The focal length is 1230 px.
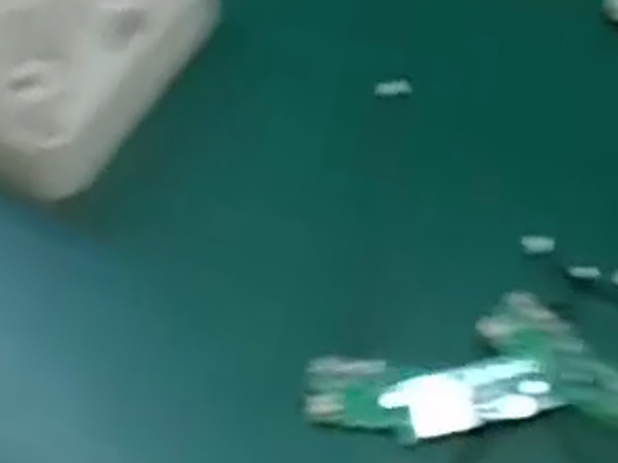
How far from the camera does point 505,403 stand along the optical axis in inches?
17.83

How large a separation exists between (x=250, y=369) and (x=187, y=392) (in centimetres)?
2.9

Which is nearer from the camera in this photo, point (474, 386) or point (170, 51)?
point (474, 386)

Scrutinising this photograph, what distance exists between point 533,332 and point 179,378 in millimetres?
158

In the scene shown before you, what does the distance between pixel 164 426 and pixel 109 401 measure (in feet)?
0.083

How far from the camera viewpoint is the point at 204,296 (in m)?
0.545

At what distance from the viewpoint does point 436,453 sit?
1.463ft

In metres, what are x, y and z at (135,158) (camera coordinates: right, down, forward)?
(-0.079, -0.033, 0.559)

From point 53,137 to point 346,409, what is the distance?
158 mm

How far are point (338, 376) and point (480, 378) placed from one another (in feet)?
0.174

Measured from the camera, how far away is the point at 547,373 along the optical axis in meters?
0.460

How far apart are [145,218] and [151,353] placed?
61 millimetres

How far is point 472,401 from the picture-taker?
0.453 m

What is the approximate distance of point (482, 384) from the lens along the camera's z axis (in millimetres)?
456

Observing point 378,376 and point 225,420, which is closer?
point 378,376

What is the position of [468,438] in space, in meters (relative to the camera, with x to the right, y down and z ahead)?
(0.058, 0.075, 0.448)

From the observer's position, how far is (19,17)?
53.2cm

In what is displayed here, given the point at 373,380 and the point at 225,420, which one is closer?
the point at 373,380

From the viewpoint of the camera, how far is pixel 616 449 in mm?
448

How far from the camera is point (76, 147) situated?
49.3 cm

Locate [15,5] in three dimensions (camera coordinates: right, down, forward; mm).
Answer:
(-127, -98, 530)
